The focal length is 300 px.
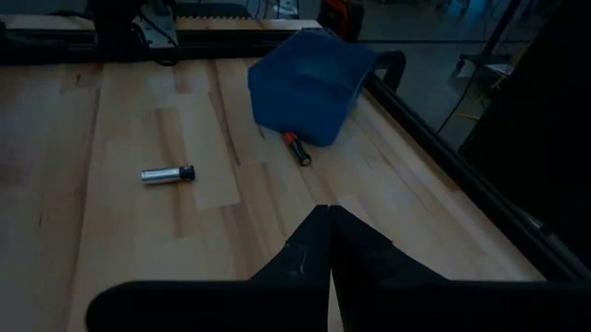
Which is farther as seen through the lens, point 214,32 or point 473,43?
point 473,43

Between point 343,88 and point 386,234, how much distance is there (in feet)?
0.880

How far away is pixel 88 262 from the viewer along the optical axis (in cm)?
23.0

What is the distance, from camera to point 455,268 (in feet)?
0.888

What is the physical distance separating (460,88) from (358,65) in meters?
2.357

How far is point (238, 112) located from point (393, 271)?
1.194 feet

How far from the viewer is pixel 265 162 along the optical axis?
0.337 m

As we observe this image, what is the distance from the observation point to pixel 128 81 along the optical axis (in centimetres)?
41.6

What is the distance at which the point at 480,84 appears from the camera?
2466 millimetres

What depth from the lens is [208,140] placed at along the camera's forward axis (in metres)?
0.351

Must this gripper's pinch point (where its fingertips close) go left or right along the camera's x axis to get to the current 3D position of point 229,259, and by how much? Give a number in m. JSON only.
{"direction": "left", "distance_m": 0.068}

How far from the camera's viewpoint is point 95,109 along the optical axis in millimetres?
363

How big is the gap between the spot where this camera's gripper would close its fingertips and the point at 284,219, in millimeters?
180

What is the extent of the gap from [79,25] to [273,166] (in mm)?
438

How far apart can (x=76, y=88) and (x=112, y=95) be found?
0.049m

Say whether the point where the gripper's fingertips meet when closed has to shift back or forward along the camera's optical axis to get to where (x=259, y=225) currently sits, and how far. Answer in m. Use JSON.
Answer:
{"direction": "forward", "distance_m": 0.167}

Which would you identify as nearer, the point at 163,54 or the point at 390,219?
the point at 390,219

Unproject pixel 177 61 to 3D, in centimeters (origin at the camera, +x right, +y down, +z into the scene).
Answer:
(-19.2, -16.9, 47.3)

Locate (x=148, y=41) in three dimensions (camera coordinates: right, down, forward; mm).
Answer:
(-230, -192, 454)

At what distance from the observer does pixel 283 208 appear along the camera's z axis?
294mm

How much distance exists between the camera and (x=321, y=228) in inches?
3.31

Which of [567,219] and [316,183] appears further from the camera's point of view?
[567,219]

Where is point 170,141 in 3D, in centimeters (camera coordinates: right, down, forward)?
(-14.6, -2.9, 34.0)

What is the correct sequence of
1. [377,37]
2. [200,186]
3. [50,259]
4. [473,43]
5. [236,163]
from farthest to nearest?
[473,43], [377,37], [236,163], [200,186], [50,259]

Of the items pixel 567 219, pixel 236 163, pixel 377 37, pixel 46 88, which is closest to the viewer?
pixel 236 163

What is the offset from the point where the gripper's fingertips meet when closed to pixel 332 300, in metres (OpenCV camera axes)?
(0.017, 0.087, 0.126)

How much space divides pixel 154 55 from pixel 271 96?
0.241 m
